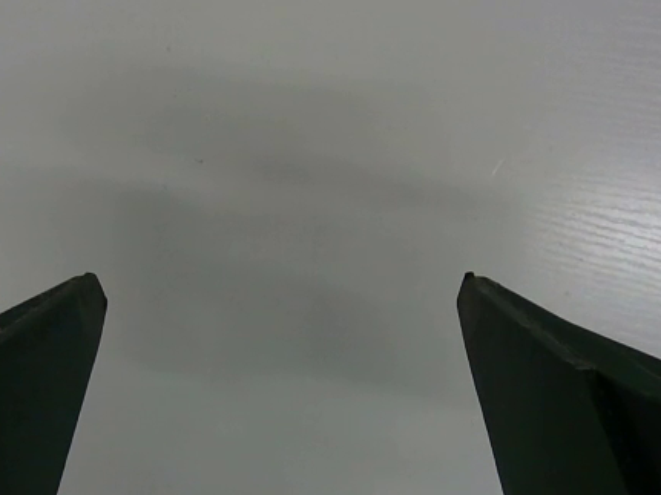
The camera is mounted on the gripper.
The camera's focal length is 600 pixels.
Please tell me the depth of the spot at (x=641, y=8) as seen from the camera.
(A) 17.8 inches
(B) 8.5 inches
B
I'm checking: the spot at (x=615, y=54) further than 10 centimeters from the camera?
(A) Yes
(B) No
A
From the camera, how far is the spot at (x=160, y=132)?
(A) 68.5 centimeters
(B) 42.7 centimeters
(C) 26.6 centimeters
C
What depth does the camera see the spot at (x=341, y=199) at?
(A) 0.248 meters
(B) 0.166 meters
A
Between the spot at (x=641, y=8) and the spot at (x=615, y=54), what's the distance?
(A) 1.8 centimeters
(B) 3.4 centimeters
A
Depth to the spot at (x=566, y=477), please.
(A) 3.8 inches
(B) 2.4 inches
A
